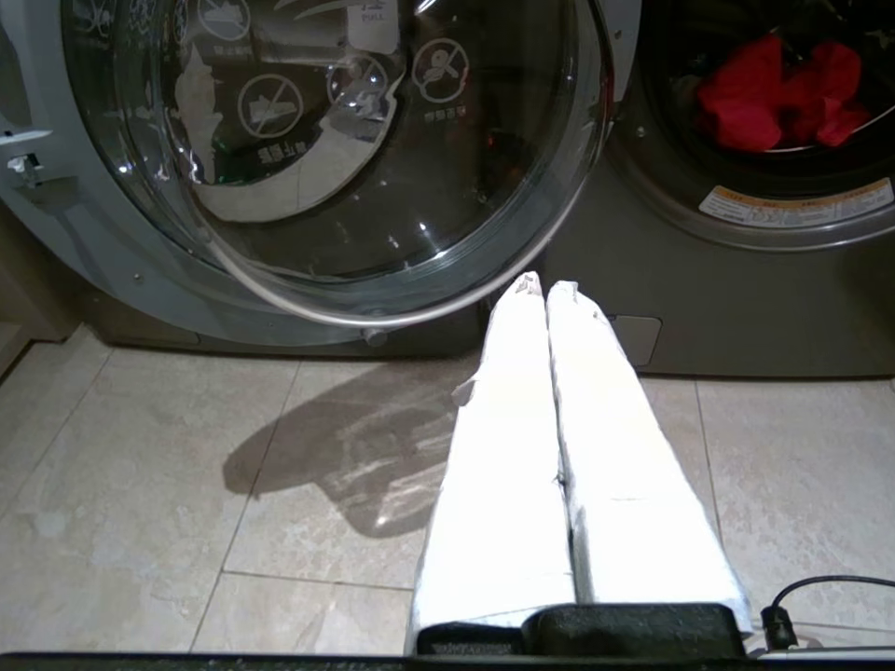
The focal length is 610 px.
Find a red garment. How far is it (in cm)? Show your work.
Position in the image: (768, 108)
Endpoints: (778, 38), (786, 143)
Apparent size = √((786 − 778)² + (143 − 38)²) = 105 px
True size ≈ 13.7 cm
Distance from the camera = focal length × true size ÷ apparent size = 610 × 13.7 ÷ 105 = 79.6 cm
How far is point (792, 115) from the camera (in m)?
0.832
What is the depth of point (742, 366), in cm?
100.6
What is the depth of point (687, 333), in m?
0.957
